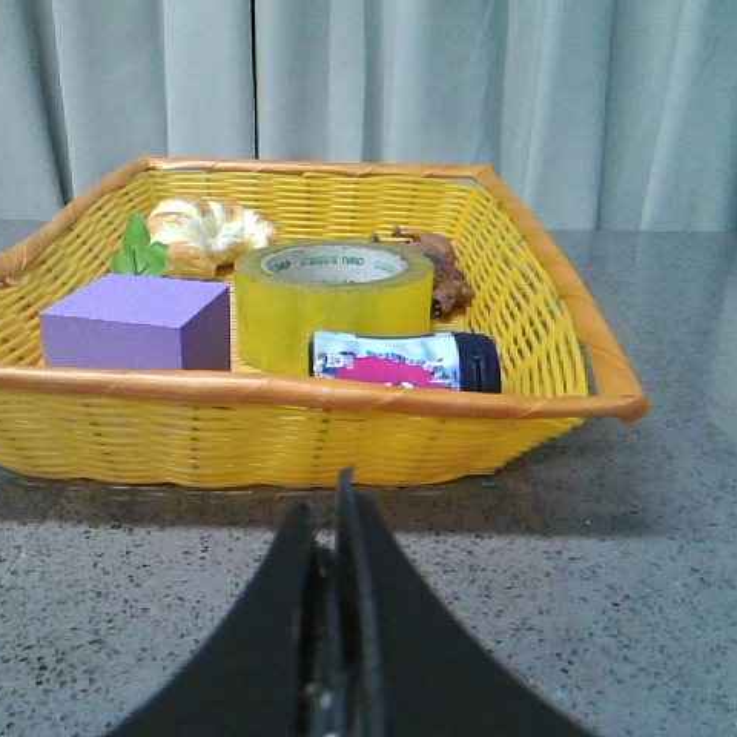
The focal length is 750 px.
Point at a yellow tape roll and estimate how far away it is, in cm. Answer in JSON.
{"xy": [333, 301], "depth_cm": 37.1}
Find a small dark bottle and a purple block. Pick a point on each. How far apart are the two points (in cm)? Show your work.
Small dark bottle: pixel (407, 361), depth ≈ 30.9 cm
Purple block: pixel (135, 323), depth ≈ 29.4 cm
Difference in the image plane ≈ 10.8 cm
Depth difference = 30.9 - 29.4 = 1.5 cm
Straight-line distance = √(difference in the image plane² + depth difference²) = √(10.8² + 1.5²) = 10.9 cm
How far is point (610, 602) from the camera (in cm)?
25.0
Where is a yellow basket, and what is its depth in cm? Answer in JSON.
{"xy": [247, 419], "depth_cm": 26.2}
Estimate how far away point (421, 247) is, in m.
0.50
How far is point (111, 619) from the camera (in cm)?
24.1
